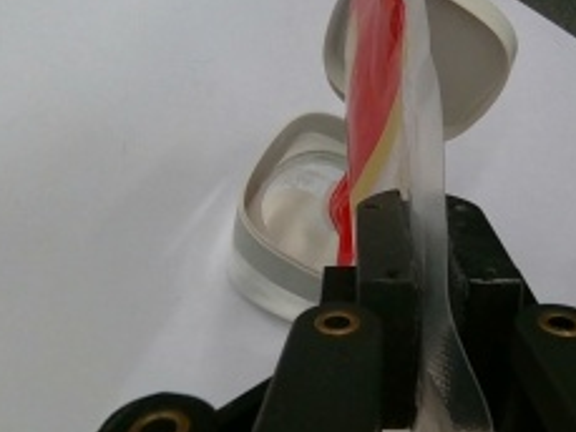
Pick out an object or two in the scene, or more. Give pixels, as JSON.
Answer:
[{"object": "container", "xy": [298, 214]}]

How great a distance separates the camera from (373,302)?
84 mm

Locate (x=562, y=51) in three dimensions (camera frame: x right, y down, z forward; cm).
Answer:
(21.9, -13.3, 41.5)

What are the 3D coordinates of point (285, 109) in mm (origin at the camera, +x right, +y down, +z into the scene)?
(0, -71, 370)

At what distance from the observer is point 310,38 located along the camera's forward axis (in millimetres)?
394

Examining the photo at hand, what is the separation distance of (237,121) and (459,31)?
0.625 ft

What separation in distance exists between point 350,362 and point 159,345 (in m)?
0.255

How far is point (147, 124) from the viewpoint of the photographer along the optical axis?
0.353 metres

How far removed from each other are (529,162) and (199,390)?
0.887 ft

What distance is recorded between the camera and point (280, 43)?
38.8 cm

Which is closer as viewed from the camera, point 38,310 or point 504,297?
point 504,297

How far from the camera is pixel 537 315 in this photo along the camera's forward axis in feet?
0.241

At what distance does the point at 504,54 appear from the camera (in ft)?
0.637

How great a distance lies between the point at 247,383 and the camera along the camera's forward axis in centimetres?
30.4

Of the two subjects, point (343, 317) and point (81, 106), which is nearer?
point (343, 317)

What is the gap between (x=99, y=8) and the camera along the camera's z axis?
1.244 feet

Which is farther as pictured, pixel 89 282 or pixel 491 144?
pixel 491 144

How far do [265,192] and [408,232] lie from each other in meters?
0.154
